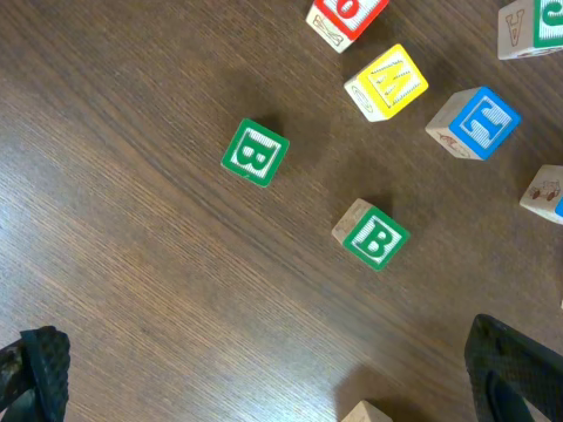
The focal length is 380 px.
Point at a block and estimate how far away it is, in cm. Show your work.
Position in the image: (470, 127)
Edges: (447, 101), (498, 146)
Span in the image = sqrt((498 - 447)^2 + (146 - 101)^2) = 68 px
True span: about 4.0 cm
Depth = focal length * true span / span in the image = 380 * 4.0 / 68 = 22.4 cm
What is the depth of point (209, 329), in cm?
26.9
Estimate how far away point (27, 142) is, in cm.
24.5
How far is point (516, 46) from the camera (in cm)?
22.0
